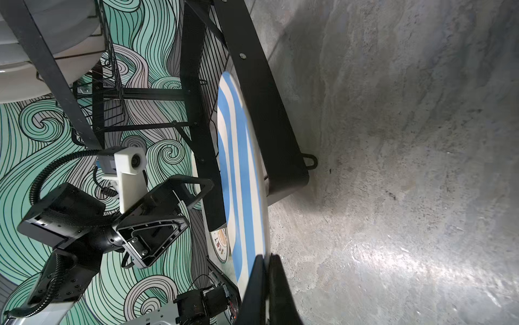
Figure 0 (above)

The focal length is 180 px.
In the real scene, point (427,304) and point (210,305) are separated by 55.7 centimetres, point to point.
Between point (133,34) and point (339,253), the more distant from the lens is point (133,34).
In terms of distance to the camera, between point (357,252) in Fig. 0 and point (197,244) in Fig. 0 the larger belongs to point (197,244) in Fig. 0.
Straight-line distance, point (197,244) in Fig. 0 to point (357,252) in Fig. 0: 81.5 centimetres.
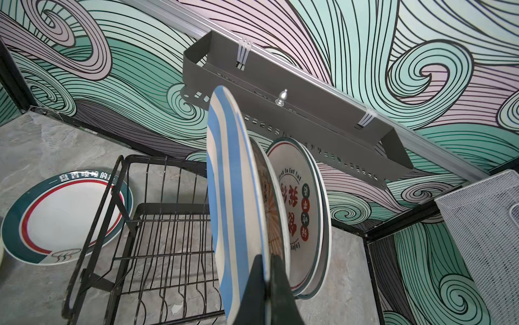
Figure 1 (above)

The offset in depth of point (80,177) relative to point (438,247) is -7.7 centimetres.
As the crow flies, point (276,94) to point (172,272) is 43.0 centimetres.
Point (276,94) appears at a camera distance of 36.7 centimetres.
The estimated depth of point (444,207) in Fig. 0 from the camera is 11.8 centimetres.
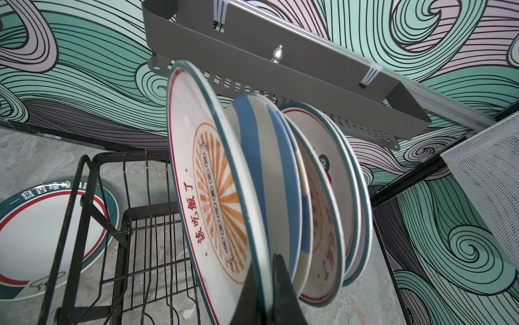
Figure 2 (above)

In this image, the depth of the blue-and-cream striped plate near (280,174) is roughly 11.7 centimetres.
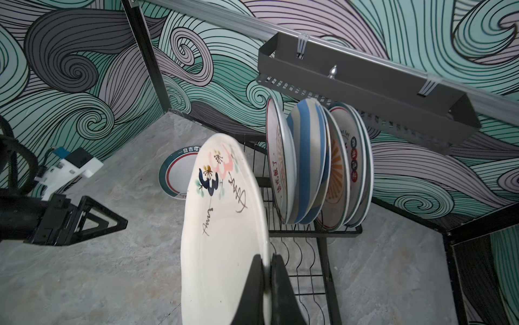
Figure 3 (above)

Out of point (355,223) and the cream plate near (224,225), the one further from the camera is point (355,223).
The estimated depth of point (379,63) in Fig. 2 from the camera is 34.1 centimetres.
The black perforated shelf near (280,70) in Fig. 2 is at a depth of 20.8 centimetres.
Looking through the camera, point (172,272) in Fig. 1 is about 41.3 centimetres away.
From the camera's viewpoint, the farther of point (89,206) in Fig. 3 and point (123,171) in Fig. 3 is point (123,171) in Fig. 3.
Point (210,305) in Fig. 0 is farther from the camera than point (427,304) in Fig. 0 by 39.0 centimetres.
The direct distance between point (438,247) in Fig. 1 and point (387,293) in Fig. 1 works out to 21.6 centimetres.
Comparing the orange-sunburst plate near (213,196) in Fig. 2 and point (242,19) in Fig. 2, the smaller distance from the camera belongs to the orange-sunburst plate near (213,196) in Fig. 2.
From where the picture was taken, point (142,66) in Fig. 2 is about 36.2 centimetres away.
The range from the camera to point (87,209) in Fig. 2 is 19.9 centimetres.
